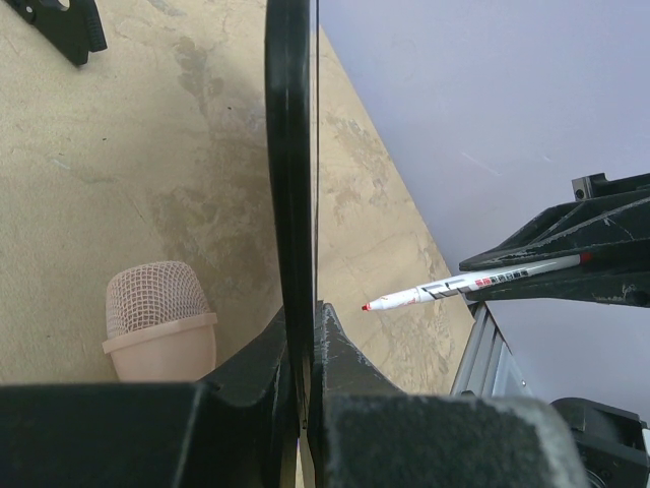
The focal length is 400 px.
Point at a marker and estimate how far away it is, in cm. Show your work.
Position in the image: (463, 284)
Edges: (361, 308), (588, 253)
Size in pixels = sqrt((588 - 361)^2 + (308 - 253)^2) = 234 px
Physical size ≈ 12.4 cm
Distance from the camera = focal length * physical size / size in pixels = 400 * 12.4 / 234 = 21.2 cm
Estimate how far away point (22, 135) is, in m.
0.194
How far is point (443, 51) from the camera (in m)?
0.520
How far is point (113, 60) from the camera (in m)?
0.252
